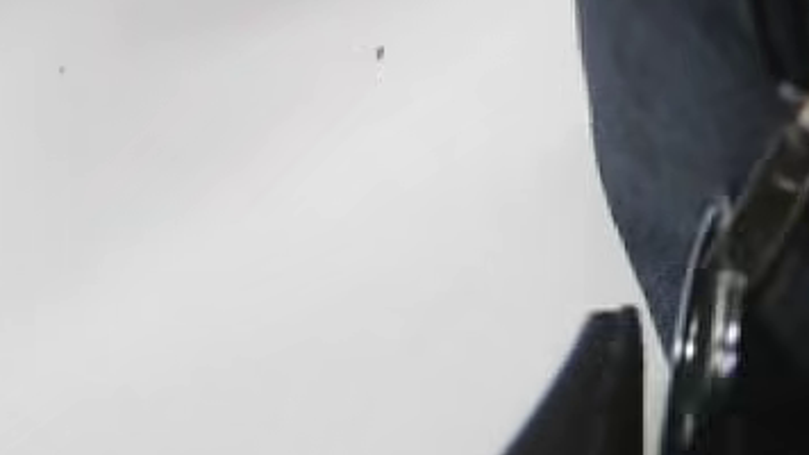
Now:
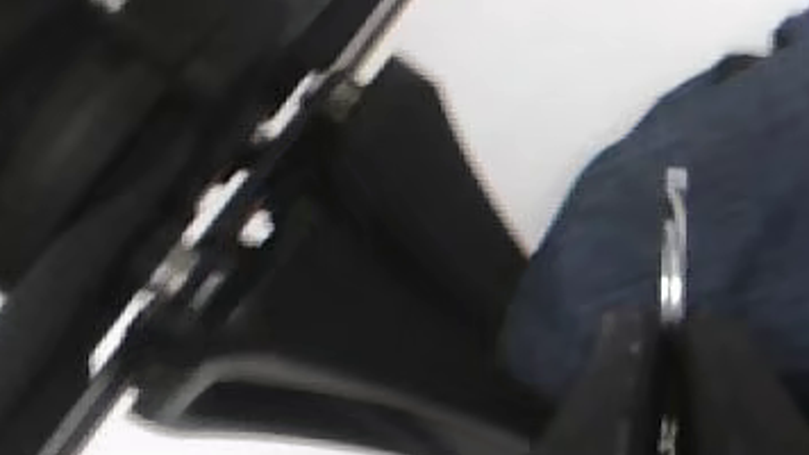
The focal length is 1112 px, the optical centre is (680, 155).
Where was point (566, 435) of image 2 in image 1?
on the gripper
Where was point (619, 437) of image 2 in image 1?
on the gripper
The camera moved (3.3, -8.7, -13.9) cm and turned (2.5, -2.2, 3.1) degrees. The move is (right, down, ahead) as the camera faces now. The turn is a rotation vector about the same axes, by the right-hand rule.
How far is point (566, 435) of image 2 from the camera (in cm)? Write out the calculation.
Same point in image 1: it moves with the camera, so can't triangulate
Estimated depth: about 9.0 cm
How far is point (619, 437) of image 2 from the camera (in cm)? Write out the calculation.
Same point in image 1: it moves with the camera, so can't triangulate
Estimated depth: about 8.9 cm
